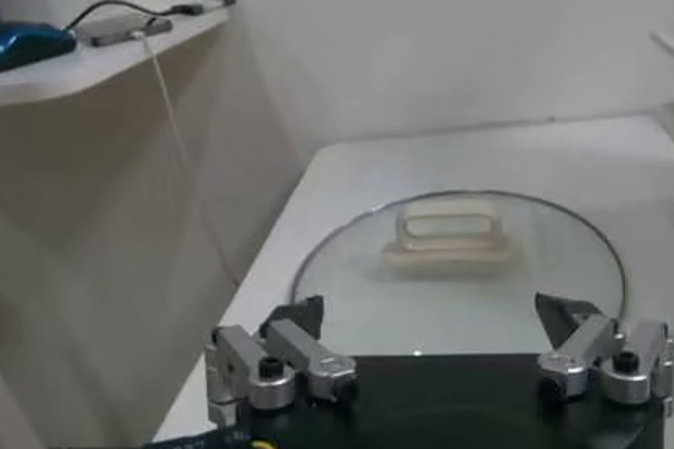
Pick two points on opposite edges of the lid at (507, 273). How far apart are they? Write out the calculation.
Actual span: about 28.4 cm
Endpoints: (298, 273), (624, 273)
Span in pixels = 624 - 298 = 326 px
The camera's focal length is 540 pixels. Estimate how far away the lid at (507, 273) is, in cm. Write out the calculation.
Depth = focal length * actual span / span in pixels = 540 * 28.4 / 326 = 47.0 cm
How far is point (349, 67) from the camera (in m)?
0.75
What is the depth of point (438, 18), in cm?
70.9
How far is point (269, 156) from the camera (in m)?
0.83
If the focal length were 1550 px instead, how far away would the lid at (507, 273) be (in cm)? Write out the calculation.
Depth = focal length * actual span / span in pixels = 1550 * 28.4 / 326 = 135.0 cm
